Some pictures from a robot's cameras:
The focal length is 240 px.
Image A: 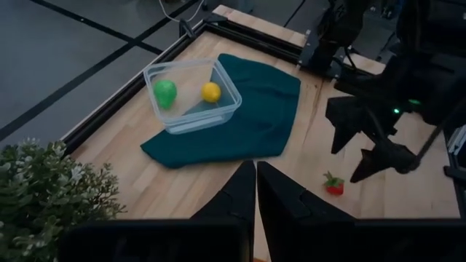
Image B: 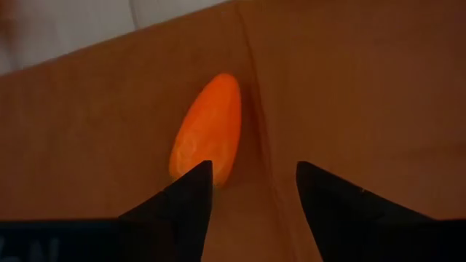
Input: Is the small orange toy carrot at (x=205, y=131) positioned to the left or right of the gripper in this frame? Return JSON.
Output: {"result": "left"}
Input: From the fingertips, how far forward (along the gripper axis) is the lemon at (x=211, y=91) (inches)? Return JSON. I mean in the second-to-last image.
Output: {"result_in": 16.9}
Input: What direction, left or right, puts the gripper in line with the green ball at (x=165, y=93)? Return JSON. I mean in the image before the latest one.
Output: {"result": "left"}
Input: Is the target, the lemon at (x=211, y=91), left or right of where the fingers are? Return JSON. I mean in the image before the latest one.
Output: {"result": "left"}
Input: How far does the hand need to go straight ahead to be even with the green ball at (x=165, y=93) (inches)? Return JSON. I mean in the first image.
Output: {"result_in": 16.0}
